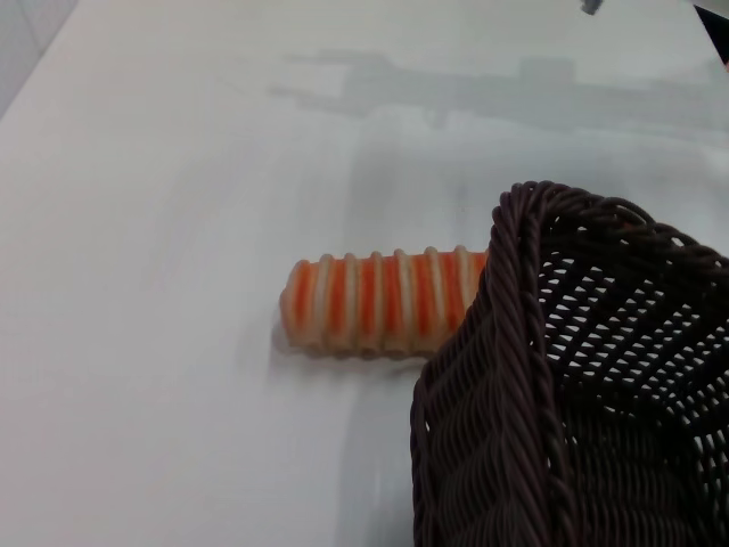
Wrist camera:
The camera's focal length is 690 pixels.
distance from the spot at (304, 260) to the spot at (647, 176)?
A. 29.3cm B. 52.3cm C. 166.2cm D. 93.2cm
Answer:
A
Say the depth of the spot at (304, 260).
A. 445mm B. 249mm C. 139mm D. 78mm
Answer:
A
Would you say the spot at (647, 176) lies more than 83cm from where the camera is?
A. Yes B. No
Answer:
B
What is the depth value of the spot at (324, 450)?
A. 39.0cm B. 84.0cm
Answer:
A
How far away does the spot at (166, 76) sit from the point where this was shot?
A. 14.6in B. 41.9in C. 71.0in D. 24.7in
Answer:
D
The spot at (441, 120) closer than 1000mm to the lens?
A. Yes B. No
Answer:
A
